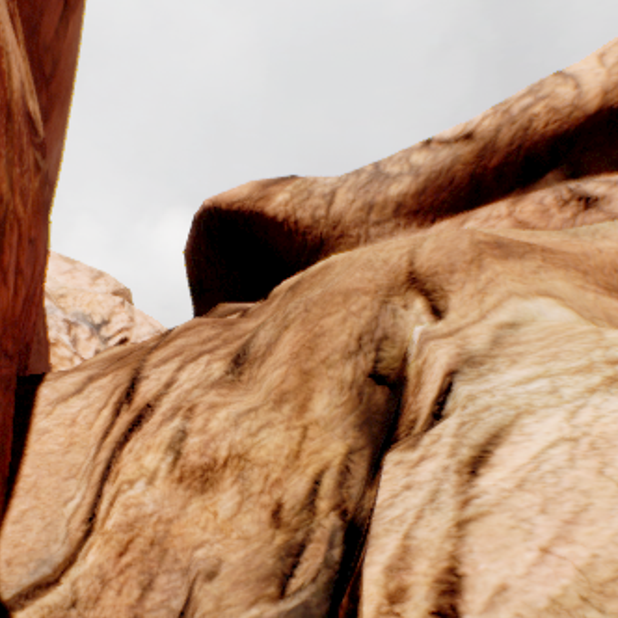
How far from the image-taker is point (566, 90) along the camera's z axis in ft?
27.4

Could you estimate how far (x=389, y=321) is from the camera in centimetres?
563

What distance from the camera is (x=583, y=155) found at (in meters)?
8.31

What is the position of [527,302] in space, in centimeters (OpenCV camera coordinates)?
(181, 0, 553)

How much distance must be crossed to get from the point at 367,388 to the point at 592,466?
2388 mm

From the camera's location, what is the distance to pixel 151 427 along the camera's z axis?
5.37 m

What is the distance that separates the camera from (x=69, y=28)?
8757mm

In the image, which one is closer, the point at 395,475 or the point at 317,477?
the point at 395,475

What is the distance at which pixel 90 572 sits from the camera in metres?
4.59

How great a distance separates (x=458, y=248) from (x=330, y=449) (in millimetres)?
2416

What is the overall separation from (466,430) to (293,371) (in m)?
2.20

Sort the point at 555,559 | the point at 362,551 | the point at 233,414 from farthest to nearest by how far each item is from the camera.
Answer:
the point at 233,414 > the point at 362,551 > the point at 555,559

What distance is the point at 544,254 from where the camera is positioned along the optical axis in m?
6.43

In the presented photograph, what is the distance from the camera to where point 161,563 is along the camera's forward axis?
15.2ft

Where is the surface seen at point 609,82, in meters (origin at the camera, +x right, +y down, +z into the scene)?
(3.43, -2.55, 8.25)

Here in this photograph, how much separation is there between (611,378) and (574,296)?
2123 mm

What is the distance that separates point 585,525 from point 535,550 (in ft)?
0.77

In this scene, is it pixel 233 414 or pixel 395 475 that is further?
pixel 233 414

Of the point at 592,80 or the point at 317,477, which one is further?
the point at 592,80

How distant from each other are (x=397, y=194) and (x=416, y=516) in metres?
6.22

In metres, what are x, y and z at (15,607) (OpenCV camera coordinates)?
(-2.38, 2.43, 4.25)

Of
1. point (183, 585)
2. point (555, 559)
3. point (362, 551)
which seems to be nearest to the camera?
point (555, 559)

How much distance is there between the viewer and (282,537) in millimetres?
4647
